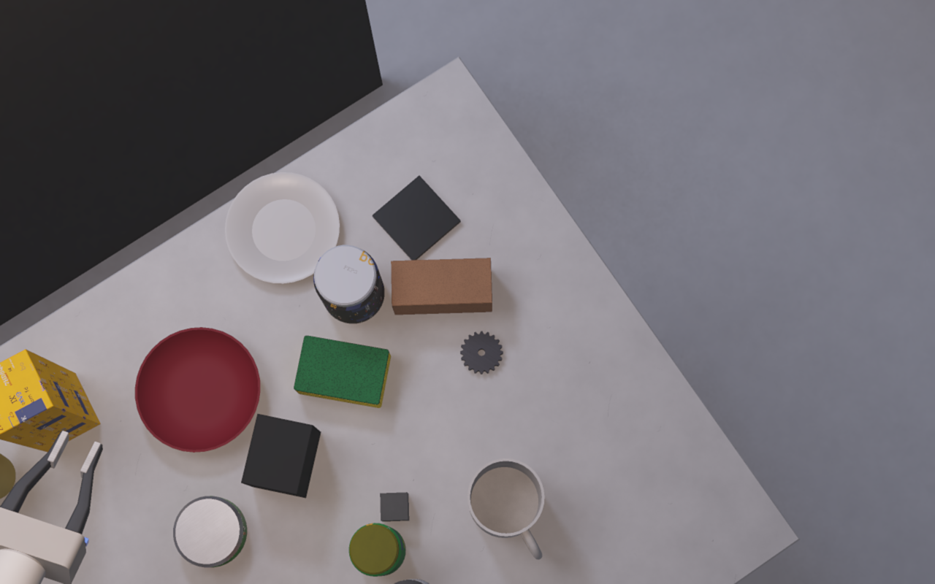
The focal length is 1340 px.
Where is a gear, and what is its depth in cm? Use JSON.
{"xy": [479, 360], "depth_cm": 166.9}
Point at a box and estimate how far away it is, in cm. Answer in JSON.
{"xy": [441, 286], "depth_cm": 163.5}
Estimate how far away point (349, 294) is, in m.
1.58
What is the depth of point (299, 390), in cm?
163.4
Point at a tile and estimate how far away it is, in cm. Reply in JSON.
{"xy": [416, 218], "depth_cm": 170.7}
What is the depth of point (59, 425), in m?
1.57
